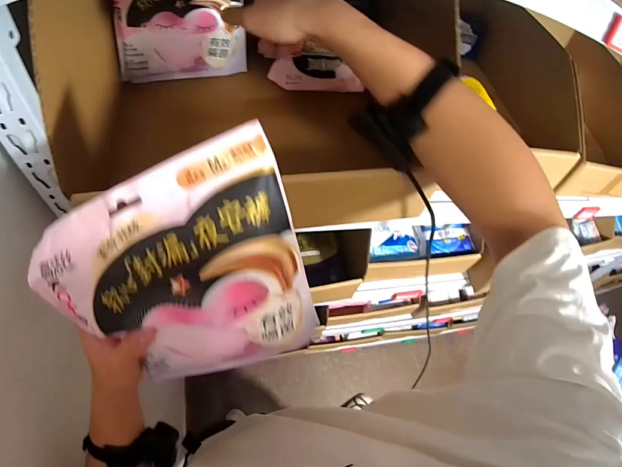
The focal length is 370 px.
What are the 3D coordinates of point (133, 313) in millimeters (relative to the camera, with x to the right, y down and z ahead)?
(-131, 60, 248)

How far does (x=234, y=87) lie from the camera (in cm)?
54.8

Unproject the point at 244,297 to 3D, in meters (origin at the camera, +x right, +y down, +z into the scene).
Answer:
(-0.050, 0.048, 0.273)

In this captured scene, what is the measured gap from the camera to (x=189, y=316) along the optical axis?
0.863ft

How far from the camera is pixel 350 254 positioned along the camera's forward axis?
72.6 cm

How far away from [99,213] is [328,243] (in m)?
0.598

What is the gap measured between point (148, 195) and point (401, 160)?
8.98 inches

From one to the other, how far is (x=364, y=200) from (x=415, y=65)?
172 mm

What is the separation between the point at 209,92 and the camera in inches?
21.44

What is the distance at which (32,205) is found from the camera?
12.48 inches

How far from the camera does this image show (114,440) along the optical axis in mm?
308

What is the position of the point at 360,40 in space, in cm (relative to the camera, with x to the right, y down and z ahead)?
(4.1, -14.1, 24.4)

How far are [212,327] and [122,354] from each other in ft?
0.293

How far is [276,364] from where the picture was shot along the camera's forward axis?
150.4 centimetres

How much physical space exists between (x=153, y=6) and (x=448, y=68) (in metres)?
0.409

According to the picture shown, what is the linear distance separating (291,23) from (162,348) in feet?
0.972

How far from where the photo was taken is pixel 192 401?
1.420 metres

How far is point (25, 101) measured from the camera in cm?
22.1
